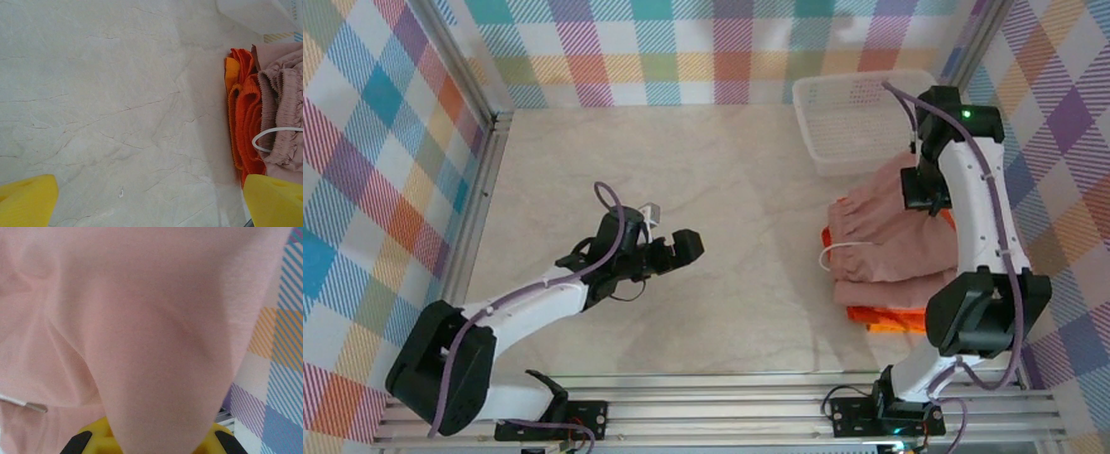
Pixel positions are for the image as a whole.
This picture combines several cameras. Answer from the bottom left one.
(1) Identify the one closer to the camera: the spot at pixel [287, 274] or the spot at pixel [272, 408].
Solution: spot at pixel [287, 274]
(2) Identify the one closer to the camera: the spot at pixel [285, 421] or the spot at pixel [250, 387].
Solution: spot at pixel [285, 421]
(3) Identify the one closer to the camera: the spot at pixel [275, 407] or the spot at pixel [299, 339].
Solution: spot at pixel [299, 339]
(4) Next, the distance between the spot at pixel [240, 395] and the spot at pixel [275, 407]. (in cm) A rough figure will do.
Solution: 8
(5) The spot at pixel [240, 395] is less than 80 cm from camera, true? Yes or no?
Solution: Yes.
